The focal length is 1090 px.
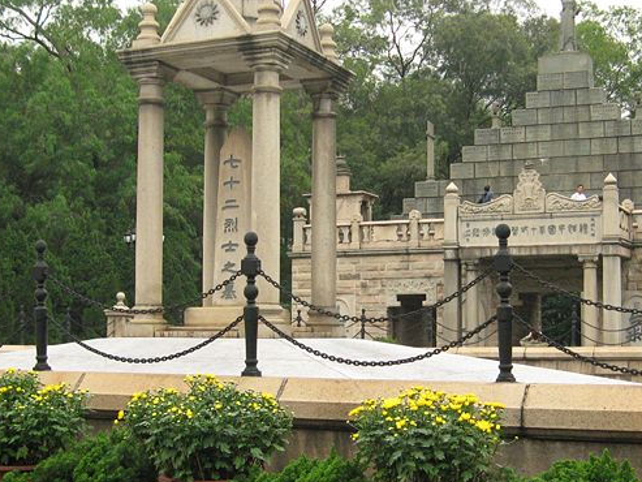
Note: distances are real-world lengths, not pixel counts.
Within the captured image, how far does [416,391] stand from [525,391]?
99 centimetres

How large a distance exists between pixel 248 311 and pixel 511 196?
18.8 m

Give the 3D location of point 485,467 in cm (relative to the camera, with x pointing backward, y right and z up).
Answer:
(-658, 100, -138)

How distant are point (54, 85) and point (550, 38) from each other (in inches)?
1269

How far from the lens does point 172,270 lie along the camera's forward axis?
33.0 metres

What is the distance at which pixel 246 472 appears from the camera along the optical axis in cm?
759

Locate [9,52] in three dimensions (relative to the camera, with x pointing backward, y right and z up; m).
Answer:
(-34.68, -9.65, 5.83)

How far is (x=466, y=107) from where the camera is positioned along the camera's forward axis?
5210 centimetres

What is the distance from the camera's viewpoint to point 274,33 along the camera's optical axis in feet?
43.6

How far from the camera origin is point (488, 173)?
115 ft

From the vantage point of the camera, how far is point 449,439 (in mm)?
6537

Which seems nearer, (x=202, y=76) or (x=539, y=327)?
(x=202, y=76)

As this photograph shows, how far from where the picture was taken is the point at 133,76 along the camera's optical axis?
14513 millimetres

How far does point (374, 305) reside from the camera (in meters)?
30.4

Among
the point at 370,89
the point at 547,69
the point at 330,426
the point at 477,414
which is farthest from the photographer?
the point at 370,89

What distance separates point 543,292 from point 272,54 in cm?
2009

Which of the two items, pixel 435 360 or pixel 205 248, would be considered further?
pixel 205 248

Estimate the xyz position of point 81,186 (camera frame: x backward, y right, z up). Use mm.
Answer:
(-34262, -7407, 1660)

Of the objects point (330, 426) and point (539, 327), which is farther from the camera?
point (539, 327)

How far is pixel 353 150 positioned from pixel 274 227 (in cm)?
3321

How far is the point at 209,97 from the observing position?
15.6m

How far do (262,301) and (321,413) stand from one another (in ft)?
17.9

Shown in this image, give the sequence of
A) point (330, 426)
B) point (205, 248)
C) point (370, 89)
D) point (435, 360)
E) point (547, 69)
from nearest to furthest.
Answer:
point (330, 426) < point (435, 360) < point (205, 248) < point (547, 69) < point (370, 89)
